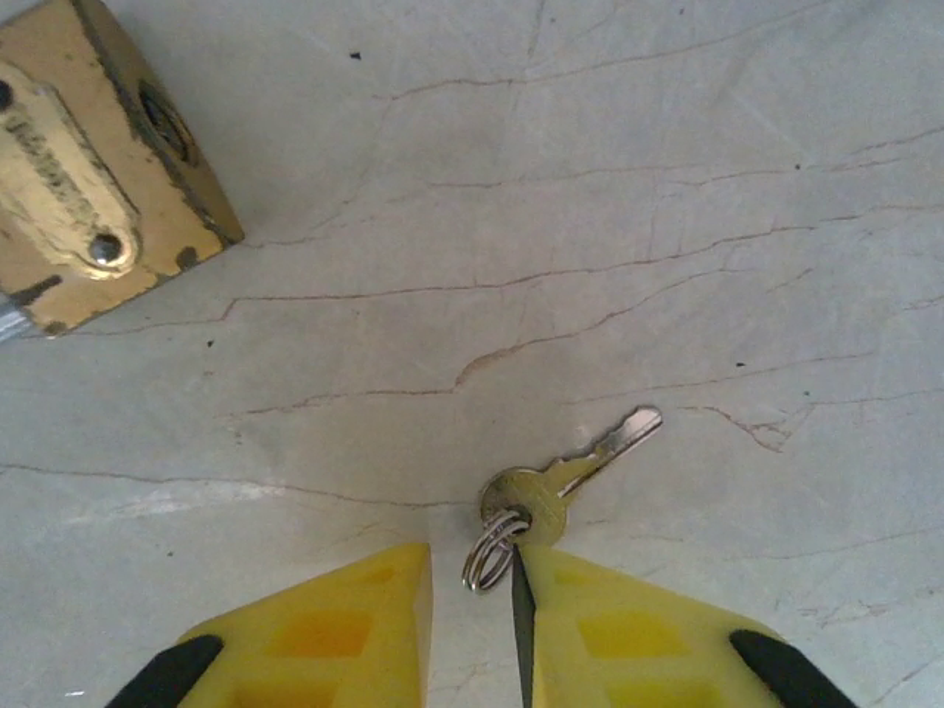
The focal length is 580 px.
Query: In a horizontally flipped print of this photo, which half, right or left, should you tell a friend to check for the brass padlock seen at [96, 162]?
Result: right
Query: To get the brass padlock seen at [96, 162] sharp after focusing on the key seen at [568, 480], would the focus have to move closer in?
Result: yes
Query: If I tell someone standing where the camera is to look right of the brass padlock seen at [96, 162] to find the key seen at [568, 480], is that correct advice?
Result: yes
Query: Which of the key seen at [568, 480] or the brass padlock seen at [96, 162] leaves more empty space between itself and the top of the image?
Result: the key
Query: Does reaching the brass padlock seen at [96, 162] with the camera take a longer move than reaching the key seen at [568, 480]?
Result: no
